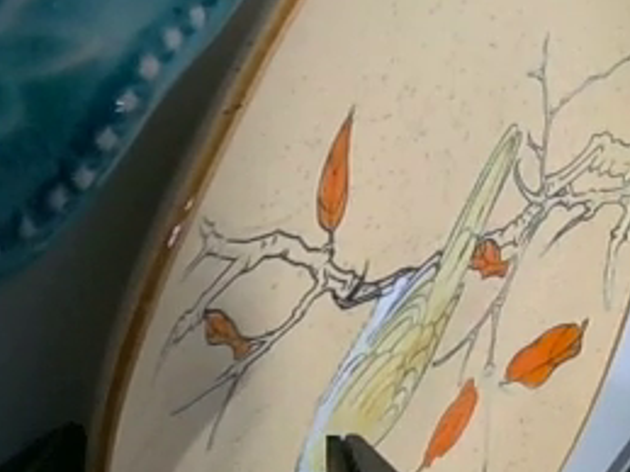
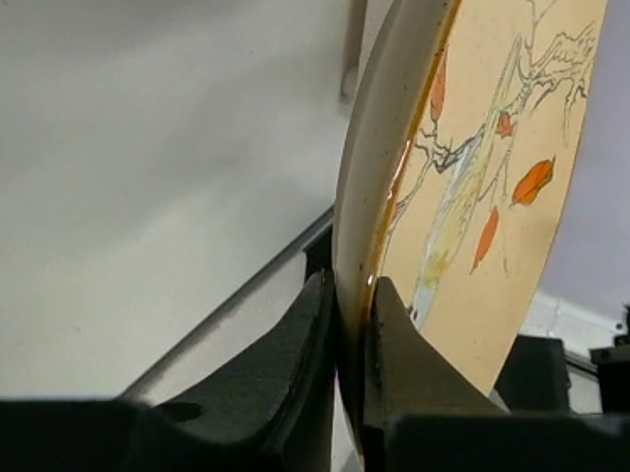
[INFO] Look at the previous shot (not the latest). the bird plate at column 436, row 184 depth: 0.200m
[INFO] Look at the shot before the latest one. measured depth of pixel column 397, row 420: 0.220m
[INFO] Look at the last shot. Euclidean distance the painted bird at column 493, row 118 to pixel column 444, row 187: 0.036m
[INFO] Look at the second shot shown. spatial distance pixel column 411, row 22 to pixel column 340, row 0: 0.417m
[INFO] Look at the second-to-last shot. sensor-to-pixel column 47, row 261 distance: 0.131m
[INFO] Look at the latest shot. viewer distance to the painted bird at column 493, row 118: 0.207m
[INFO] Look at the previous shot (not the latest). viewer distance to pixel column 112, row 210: 0.139m
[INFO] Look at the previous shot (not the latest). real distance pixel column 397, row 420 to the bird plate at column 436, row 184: 0.057m
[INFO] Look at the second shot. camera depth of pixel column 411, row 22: 0.114m
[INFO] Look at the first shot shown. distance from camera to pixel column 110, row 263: 0.142m
